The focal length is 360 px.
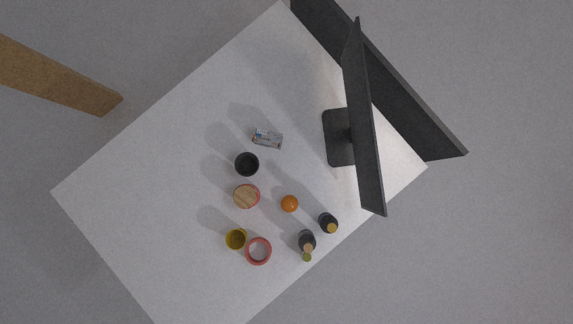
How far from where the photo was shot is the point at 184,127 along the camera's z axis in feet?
4.553

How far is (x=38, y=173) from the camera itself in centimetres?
225.2

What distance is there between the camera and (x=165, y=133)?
1388 mm

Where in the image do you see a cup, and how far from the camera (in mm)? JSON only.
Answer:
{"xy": [246, 164], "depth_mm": 1370}

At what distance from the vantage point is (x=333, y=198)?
4.462 ft

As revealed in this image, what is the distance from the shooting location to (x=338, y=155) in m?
1.358

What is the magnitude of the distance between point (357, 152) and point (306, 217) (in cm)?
34.3

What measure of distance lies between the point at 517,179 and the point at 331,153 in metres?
1.477

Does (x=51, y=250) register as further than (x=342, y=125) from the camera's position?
Yes

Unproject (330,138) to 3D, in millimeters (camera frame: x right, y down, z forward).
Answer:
(165, -90, 1363)

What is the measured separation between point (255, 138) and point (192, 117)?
0.938 ft

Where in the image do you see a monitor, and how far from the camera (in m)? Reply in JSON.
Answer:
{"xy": [359, 127], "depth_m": 1.093}

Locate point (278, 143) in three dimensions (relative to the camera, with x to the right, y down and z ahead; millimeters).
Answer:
(-27, -65, 1276)

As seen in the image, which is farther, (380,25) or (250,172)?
(380,25)

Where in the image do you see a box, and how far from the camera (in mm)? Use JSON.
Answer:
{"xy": [267, 138], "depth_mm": 1277}

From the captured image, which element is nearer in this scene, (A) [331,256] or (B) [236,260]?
(B) [236,260]

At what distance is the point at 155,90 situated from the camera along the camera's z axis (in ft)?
7.428

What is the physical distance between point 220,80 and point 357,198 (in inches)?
26.93

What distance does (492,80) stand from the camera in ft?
7.283

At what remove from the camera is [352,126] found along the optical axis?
1205mm
